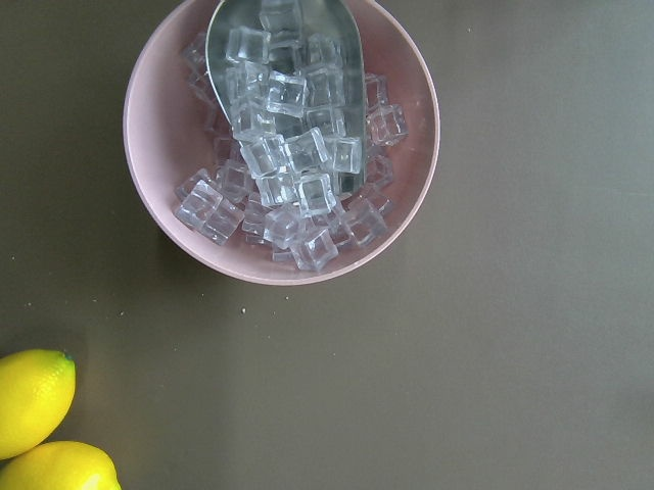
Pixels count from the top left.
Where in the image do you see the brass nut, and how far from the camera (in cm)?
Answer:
This image doesn't seem to have a brass nut in it.
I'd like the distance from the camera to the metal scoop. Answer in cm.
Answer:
29.6 centimeters
